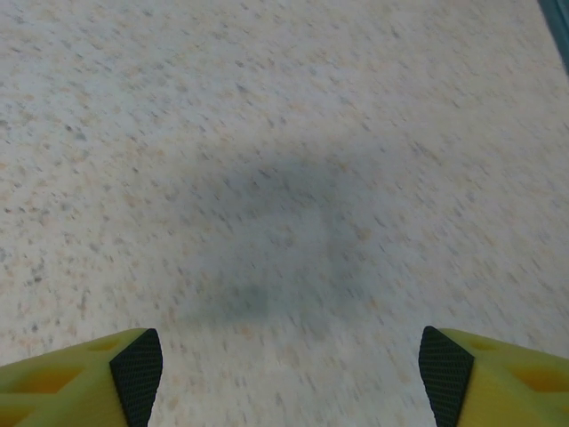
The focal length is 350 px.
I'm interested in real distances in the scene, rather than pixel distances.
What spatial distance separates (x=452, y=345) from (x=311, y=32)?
191mm

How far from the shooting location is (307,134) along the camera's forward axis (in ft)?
0.616

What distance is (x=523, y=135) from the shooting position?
20.9 cm

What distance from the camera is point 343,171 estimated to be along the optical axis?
0.185m

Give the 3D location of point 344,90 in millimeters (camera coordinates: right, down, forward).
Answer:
(34, -73, 199)

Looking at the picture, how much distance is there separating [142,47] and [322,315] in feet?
0.556

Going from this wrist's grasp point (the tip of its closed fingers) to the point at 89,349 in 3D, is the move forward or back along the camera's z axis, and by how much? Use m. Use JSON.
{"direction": "back", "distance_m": 0.017}

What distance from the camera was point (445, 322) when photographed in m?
0.172

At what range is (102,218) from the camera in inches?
6.36

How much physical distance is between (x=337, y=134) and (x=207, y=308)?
11.2 centimetres

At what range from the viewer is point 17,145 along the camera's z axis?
165 millimetres

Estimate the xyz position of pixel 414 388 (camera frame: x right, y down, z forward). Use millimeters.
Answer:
(60, 80, 162)

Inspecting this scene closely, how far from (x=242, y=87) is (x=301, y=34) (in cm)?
5.2

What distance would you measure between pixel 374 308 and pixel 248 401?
7.2 cm

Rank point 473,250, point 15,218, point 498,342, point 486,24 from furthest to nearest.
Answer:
point 486,24
point 473,250
point 15,218
point 498,342

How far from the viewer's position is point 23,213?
157 millimetres

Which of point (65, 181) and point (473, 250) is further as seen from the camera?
point (473, 250)

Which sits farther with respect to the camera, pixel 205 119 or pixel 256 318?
pixel 205 119

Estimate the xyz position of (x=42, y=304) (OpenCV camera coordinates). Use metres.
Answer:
(-0.105, 0.038, 0.149)

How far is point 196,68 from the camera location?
0.189m

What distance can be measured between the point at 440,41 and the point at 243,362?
22.1 centimetres

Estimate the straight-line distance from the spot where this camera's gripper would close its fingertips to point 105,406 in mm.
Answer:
45

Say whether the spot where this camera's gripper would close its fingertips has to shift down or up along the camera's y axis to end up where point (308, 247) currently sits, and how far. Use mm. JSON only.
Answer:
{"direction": "up", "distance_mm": 20}

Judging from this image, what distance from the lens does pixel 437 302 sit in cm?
17.4

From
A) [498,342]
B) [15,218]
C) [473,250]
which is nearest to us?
[498,342]

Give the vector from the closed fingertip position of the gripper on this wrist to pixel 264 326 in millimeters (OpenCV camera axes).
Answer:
(-11, 16, 66)
